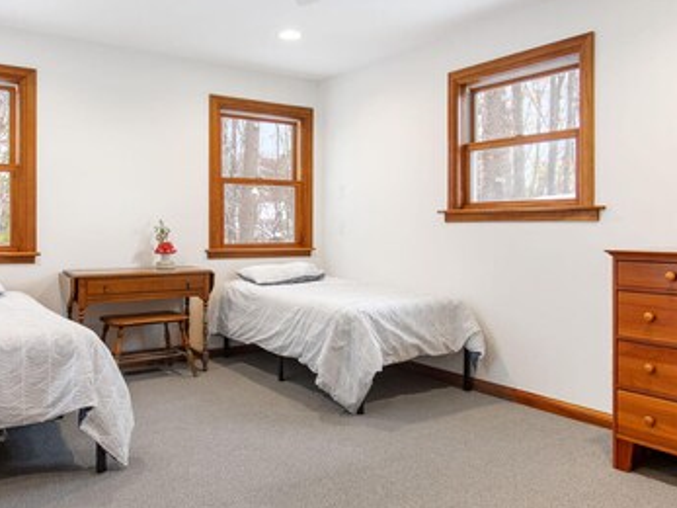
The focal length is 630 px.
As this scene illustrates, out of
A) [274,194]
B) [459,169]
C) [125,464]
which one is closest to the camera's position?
[125,464]

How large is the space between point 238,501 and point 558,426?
186cm

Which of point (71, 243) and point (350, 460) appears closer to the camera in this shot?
point (350, 460)

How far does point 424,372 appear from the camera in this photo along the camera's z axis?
4.65m

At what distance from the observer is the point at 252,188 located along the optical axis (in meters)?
5.49

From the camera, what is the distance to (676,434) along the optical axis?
2.64 meters

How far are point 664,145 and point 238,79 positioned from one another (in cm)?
341

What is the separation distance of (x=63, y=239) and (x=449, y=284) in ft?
9.21

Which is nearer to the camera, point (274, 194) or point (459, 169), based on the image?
point (459, 169)

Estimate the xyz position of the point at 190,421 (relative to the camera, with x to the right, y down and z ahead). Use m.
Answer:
(-0.83, 0.93, 3.56)

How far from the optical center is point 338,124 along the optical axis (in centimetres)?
558

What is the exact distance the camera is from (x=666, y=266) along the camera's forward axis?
2.65 meters

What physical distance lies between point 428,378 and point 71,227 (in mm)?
2823

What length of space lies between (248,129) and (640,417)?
3.88 m

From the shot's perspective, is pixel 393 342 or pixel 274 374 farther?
pixel 274 374

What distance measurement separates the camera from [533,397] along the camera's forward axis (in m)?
3.85

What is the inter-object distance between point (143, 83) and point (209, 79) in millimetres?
556

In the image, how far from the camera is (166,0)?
378 cm

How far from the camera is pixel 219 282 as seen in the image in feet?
17.1

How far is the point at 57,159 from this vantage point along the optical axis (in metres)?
4.54

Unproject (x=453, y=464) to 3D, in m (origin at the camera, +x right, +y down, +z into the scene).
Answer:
(0.53, 0.97, 2.94)

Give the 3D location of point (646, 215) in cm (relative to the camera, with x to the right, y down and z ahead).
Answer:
(161, -20, 329)

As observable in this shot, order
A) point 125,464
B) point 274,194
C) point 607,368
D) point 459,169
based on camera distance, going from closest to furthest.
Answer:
point 125,464 < point 607,368 < point 459,169 < point 274,194
